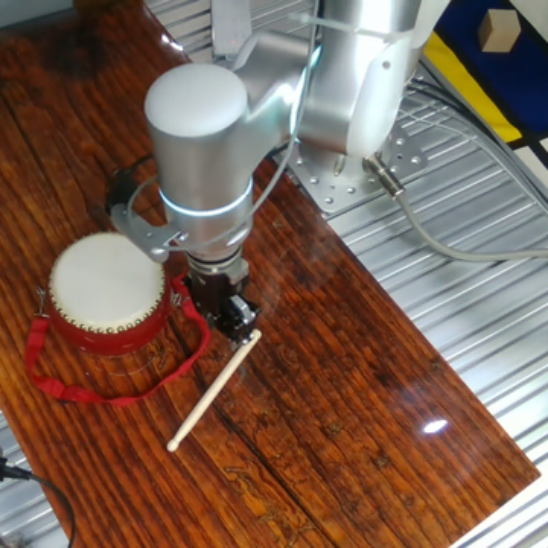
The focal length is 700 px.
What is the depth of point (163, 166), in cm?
68.3
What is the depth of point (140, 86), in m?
0.627
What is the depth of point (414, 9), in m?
0.643
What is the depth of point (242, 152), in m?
0.675
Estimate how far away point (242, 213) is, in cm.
74.1
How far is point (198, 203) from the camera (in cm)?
70.3
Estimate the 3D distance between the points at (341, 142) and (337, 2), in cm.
12.9
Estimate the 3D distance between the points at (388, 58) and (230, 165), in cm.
17.4
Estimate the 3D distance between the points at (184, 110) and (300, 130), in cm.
15.1
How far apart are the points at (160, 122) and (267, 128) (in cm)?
11.7
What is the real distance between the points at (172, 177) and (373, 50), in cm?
21.9
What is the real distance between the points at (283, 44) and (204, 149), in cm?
15.0
